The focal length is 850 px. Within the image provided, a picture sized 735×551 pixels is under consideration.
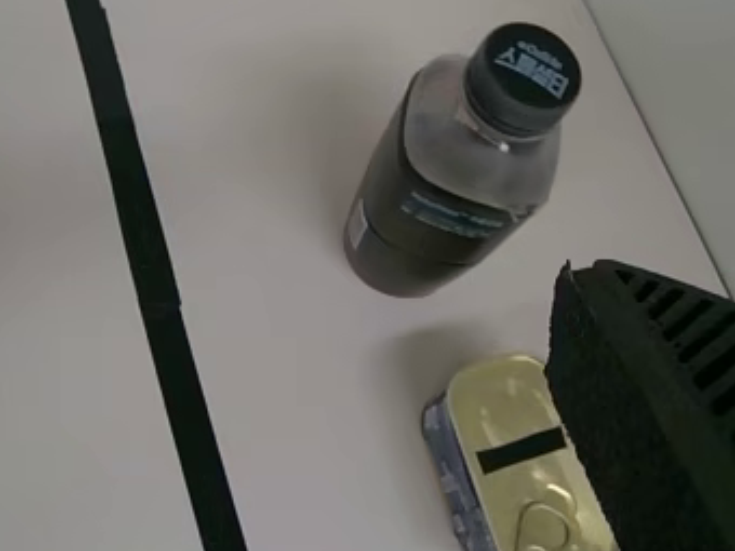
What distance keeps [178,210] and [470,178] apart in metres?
0.17

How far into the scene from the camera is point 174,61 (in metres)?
0.46

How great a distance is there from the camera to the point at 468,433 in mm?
375

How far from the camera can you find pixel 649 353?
0.305 feet

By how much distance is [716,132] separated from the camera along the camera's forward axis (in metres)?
0.48

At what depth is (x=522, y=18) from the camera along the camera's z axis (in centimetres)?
53.3

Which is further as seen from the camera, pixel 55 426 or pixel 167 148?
pixel 167 148

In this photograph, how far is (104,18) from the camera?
45.3 cm

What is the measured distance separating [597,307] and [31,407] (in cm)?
32.7

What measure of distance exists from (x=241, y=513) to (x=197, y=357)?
74 mm

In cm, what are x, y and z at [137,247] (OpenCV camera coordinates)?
(-11.3, -1.4, 41.2)

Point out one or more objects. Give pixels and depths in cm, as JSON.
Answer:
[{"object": "upright bottle", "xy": [450, 171], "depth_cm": 32.9}, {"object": "SPAM tin", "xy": [522, 482], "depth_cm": 37.4}]

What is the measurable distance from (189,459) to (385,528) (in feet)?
0.31

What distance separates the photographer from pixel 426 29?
510mm

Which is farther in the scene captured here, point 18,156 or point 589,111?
point 589,111

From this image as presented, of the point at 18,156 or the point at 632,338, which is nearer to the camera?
the point at 632,338

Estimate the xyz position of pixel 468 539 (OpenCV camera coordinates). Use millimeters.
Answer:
(45, 118, 390)

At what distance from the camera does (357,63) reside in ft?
1.60
